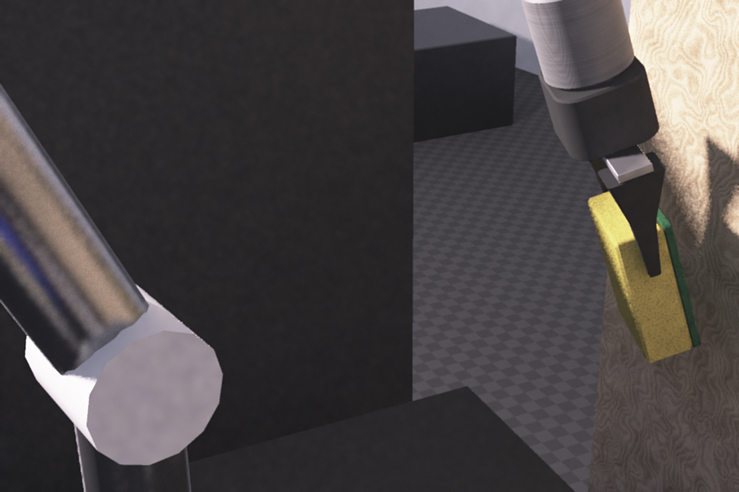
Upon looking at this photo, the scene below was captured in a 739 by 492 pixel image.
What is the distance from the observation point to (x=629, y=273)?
720 mm

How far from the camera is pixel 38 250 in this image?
462mm

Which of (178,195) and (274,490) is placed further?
(178,195)

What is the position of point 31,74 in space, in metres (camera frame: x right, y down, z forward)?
(-0.226, -0.115, 0.744)

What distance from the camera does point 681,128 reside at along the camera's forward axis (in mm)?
781

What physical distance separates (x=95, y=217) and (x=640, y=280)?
0.38m

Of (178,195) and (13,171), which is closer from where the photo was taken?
(13,171)

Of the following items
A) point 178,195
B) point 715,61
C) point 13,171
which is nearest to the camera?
point 13,171

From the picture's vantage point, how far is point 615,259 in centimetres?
73.0

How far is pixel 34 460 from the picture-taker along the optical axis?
0.86 m

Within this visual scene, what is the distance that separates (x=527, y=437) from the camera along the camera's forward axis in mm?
2020

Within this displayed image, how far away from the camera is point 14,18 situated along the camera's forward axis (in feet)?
2.38

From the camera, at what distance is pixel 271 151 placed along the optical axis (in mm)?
843

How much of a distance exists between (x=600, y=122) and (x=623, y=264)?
0.10 metres

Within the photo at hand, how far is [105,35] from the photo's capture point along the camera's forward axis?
755 millimetres

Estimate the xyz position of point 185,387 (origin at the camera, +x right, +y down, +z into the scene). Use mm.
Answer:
(-86, 66, 517)

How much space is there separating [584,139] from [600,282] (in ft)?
6.38

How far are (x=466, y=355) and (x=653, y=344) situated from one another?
5.050 feet

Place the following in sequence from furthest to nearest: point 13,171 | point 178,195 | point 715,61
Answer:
point 178,195 > point 715,61 > point 13,171

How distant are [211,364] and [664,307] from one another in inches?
13.55

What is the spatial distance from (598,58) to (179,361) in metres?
0.31

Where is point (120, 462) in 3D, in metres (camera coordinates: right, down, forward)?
(-0.114, 0.099, 0.510)
